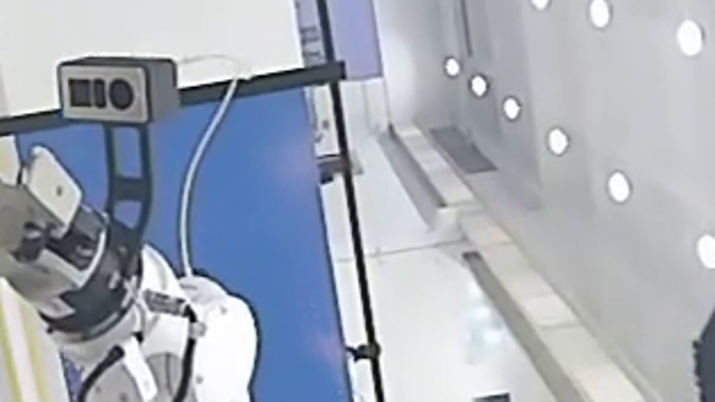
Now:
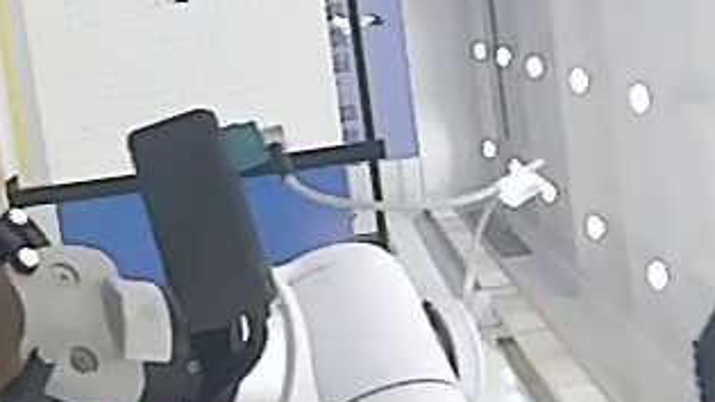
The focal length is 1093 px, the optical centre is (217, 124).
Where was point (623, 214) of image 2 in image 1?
[584, 128]
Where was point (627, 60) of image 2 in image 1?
out of view
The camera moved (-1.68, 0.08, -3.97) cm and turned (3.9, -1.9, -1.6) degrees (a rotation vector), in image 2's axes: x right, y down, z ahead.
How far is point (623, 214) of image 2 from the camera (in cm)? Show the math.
Same point in image 1: (584, 128)
Lens distortion: small
Without the rotation = (584, 128) rotated by (-3.9, 1.9, 1.6) degrees = (625, 214)
Parallax in x = 625 - 623 = 2 px, too small to triangulate
Estimated depth ≈ 722.6 cm
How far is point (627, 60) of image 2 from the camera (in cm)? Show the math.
Same point in image 1: out of view, so can't triangulate
Estimated depth ≈ 704.5 cm
